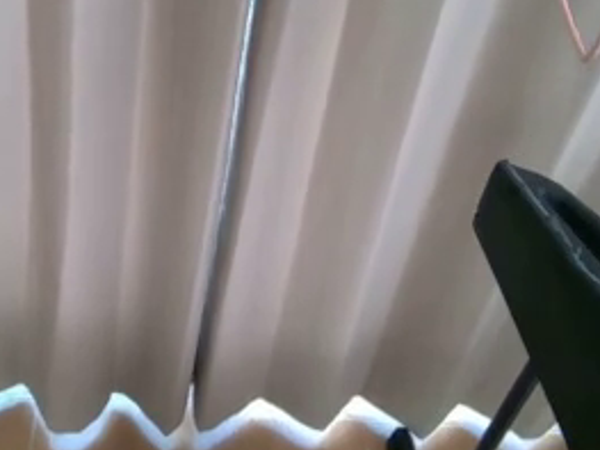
[INFO] sensor-to-spot at (423, 170) distance: 1.05 m
[INFO] the spot at (377, 327) distance from viewpoint: 1.30 m
[INFO] measured depth of the spot at (420, 421): 1.41 m
[INFO] est. distance the spot at (300, 316) to the spot at (85, 432): 0.46 m
